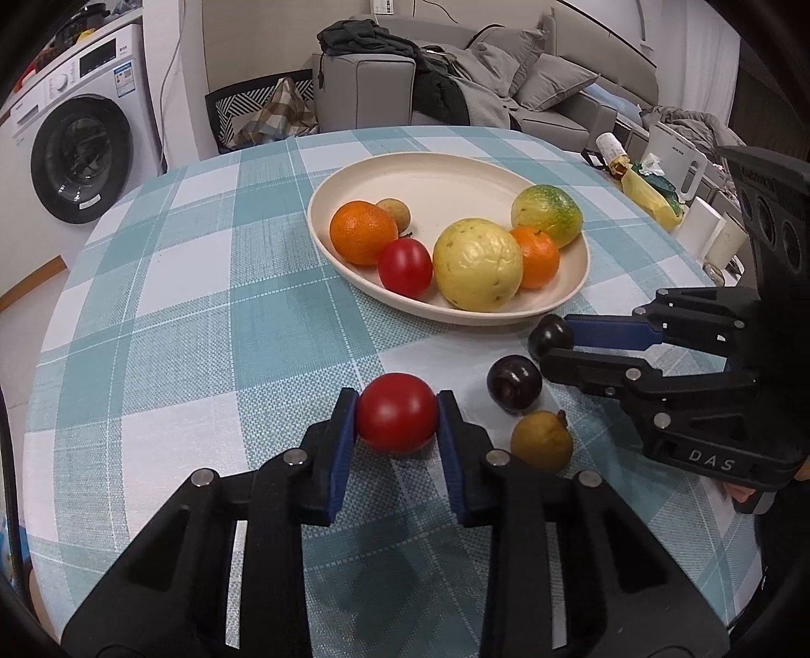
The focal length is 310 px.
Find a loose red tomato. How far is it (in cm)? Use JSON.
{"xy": [398, 419], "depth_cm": 10.2}
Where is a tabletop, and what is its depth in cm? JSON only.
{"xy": [167, 324], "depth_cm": 15.4}
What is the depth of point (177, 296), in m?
0.169
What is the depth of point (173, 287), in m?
0.174
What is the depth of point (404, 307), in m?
0.147
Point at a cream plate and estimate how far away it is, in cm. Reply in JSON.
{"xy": [456, 177], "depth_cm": 26.2}
